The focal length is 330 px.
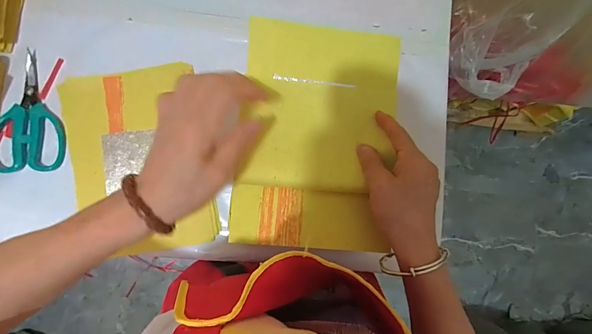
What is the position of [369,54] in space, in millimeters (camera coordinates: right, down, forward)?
(79, -121, 348)

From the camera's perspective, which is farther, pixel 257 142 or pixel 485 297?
pixel 485 297

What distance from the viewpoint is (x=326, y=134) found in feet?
1.079

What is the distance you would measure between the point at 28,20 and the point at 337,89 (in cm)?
41.7

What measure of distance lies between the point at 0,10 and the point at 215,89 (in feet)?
1.220

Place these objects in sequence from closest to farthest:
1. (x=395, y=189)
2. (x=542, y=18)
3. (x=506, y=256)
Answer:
1. (x=395, y=189)
2. (x=542, y=18)
3. (x=506, y=256)

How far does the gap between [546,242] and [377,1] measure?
1.427 m

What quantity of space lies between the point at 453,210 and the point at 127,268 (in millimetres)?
1326

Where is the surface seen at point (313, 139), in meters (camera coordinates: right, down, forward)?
(0.017, -0.027, 0.325)

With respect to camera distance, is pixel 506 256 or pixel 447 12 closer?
pixel 447 12

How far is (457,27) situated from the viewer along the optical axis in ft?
1.755

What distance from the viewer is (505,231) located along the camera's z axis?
136.4 cm

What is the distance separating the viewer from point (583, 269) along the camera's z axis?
4.459 feet

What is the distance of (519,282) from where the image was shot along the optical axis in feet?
4.520

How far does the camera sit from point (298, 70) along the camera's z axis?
34.5cm

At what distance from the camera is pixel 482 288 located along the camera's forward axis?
4.520 ft

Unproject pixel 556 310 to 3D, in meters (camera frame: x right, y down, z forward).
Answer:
(1.097, 0.602, 1.352)

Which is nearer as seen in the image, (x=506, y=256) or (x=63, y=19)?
(x=63, y=19)

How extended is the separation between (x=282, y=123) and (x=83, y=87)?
0.940 ft

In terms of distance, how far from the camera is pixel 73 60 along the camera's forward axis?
0.451 meters

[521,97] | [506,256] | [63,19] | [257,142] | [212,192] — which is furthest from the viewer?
[506,256]

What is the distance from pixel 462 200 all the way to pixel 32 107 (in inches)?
56.37

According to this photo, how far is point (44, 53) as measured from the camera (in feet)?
1.432
